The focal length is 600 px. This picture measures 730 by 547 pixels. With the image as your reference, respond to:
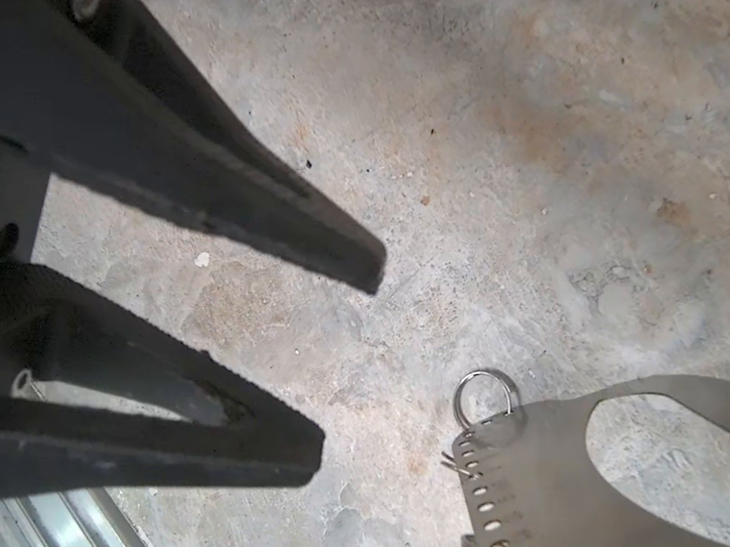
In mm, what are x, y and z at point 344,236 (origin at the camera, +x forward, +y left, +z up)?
(92, 3, 5)

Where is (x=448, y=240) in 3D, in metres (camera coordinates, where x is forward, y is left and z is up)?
(0.231, -0.032, 0.010)

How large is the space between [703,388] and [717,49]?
100 mm

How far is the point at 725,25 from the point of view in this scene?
0.189 m

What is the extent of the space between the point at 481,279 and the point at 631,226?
2.16 inches

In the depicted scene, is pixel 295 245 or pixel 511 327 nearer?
pixel 295 245

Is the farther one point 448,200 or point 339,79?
point 339,79

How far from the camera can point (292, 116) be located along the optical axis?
10.72 inches

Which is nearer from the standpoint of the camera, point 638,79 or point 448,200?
point 638,79

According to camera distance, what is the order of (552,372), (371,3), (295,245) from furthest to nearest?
(371,3) → (552,372) → (295,245)

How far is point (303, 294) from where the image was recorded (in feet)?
0.865

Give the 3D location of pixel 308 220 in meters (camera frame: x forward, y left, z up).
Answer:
(0.089, 0.008, 0.007)

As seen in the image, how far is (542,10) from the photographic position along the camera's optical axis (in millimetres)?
219

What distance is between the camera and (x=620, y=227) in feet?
0.657

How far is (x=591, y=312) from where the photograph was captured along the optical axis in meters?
0.203

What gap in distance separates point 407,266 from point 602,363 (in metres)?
0.081

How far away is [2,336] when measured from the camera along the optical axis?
0.359 feet

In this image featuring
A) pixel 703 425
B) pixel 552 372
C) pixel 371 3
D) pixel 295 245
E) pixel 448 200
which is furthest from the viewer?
pixel 371 3

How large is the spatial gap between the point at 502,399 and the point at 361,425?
0.061 metres

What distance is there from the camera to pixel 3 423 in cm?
8.7

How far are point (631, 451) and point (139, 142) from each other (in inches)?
7.03

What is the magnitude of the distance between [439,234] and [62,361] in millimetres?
145

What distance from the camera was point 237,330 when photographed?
0.280 metres
